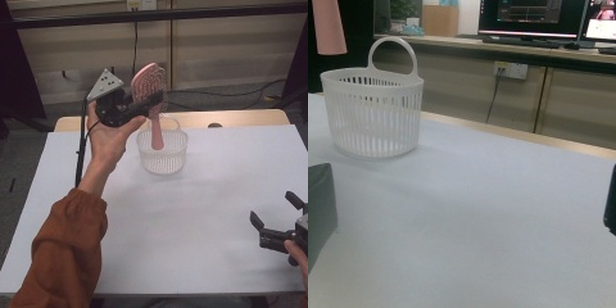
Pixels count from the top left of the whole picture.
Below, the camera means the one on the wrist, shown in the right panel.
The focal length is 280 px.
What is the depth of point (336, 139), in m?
0.366
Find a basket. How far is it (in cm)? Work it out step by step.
Location: (372, 116)
Edges: (326, 108), (423, 91)
Span in the image = sqrt((423 - 326)^2 + (108 - 91)^2) = 98 px
Real span: about 12.5 cm
Distance = focal length * real span / span in the image = 280 * 12.5 / 98 = 35.7 cm
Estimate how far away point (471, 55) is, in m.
1.516
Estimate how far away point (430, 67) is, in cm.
164.8
